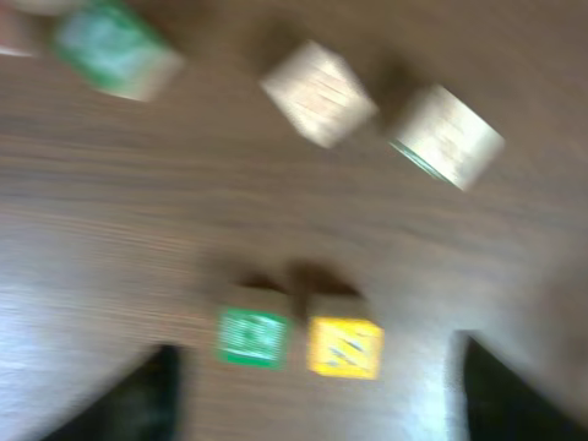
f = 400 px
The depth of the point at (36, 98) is twenty centimetres.
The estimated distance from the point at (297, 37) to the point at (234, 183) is eight centimetres.
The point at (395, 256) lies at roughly twenty-two centimetres from the camera.
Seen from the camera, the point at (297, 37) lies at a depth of twenty centimetres.
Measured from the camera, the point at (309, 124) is eighteen centimetres away.
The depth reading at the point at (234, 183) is twenty-one centimetres.
